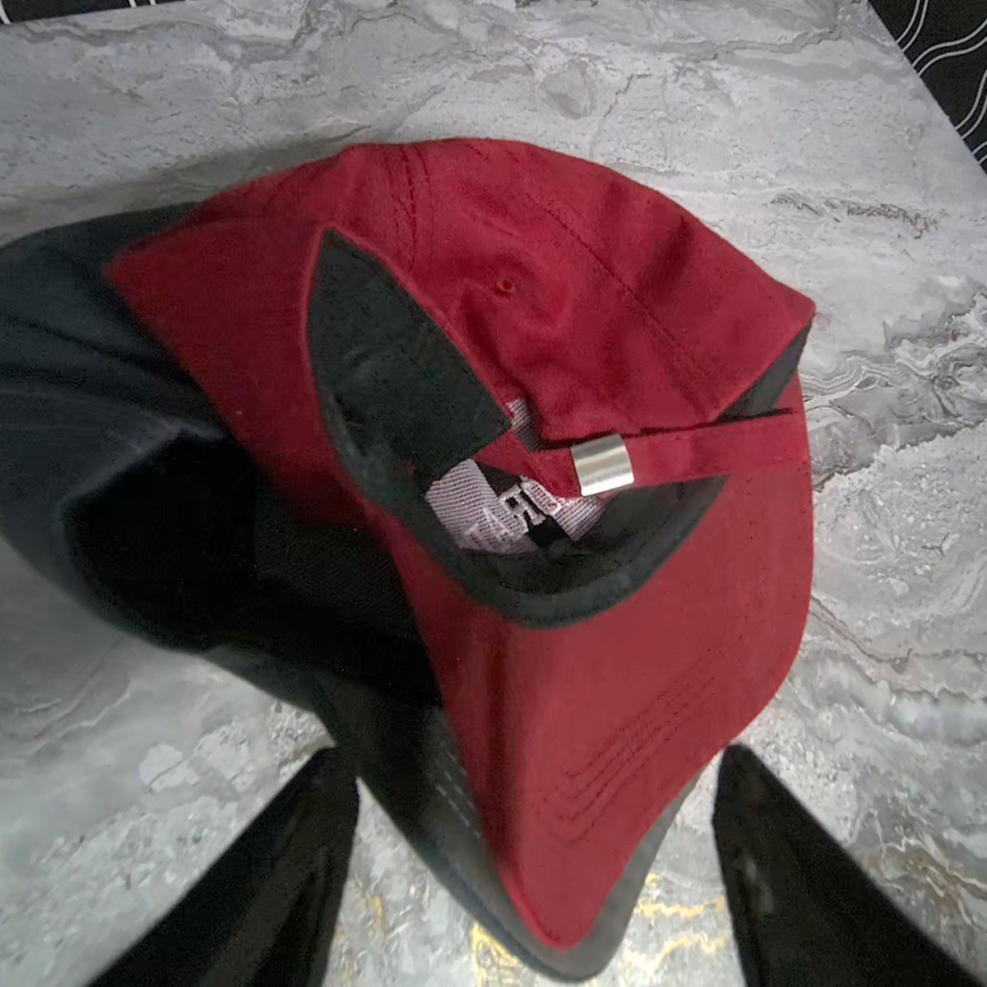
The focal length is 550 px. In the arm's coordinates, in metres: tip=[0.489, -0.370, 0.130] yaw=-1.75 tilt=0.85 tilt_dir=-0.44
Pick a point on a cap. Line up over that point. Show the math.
Cap: at (639, 642)
Going straight down, the gripper lands at: (450, 727)
Offset right in the image ≈ 0.053 m
Offset up in the image ≈ 0.025 m
Image right, in the arm's axes = (cos(yaw), sin(yaw)) = (cos(-1.75), sin(-1.75)) = (-0.178, -0.984)
Image up, in the arm's axes = (-sin(yaw), cos(yaw)) = (0.984, -0.178)
Move = offset right · image right + offset up · image up = 0.053 · (-0.178, -0.984) + 0.025 · (0.984, -0.178) = (0.015, -0.057) m
New position = tip + move = (0.489, -0.370) + (0.015, -0.057) = (0.504, -0.427) m
Distance to move = √(0.015² + (-0.057)²) = 0.059 m
Lined up already (within 0.02 m)? 0.059 ≥ 0.02, so no
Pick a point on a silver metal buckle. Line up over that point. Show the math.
Silver metal buckle: at (600, 457)
Going straight down, the gripper lands at: (450, 727)
Offset right in the image ≈ 0.046 m
Offset up in the image ≈ 0.087 m
Image right, in the arm's axes = (cos(yaw), sin(yaw)) = (cos(-1.75), sin(-1.75)) = (-0.178, -0.984)
Image up, in the arm's axes = (-sin(yaw), cos(yaw)) = (0.984, -0.178)
Move = offset right · image right + offset up · image up = 0.046 · (-0.178, -0.984) + 0.087 · (0.984, -0.178) = (0.077, -0.061) m
New position = tip + move = (0.489, -0.370) + (0.077, -0.061) = (0.566, -0.431) m
Distance to move = √(0.077² + (-0.061)²) = 0.098 m
Lined up already (within 0.02 m)? 0.098 ≥ 0.02, so no
